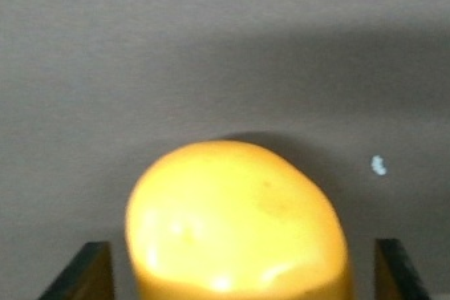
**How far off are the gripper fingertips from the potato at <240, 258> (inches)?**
1.9 inches.

